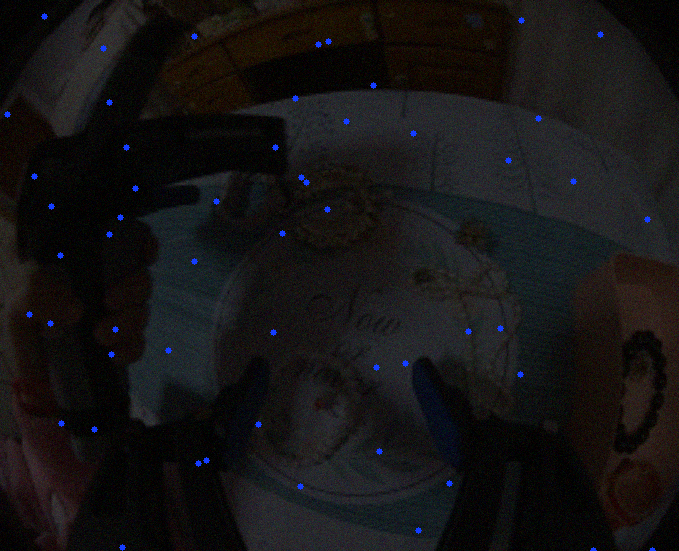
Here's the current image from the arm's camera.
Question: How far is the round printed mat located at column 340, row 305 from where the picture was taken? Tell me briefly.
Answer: Its depth is about 16.1cm.

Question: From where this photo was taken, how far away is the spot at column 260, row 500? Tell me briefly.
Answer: Somewhere near 13.2cm.

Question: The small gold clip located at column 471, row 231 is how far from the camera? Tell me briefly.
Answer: Its depth is about 14.0cm.

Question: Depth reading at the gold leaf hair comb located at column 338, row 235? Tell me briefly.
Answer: 17.2cm from the camera.

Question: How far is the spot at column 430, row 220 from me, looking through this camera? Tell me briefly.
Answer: The depth is 16.4cm.

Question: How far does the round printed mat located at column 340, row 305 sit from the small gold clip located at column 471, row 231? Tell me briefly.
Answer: My estimate is 9.3cm.

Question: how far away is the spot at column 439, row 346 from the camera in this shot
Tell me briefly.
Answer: Approximately 13.9cm.

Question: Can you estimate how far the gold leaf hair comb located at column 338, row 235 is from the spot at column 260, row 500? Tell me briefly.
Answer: Close to 19.6cm.

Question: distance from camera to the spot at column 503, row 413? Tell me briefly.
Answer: The spot at column 503, row 413 sits about 11.7cm away.

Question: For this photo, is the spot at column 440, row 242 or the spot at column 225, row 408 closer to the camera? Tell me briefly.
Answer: The spot at column 225, row 408 is closer to the camera.

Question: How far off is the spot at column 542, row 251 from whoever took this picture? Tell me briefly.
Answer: The camera is 13.8cm from the spot at column 542, row 251.

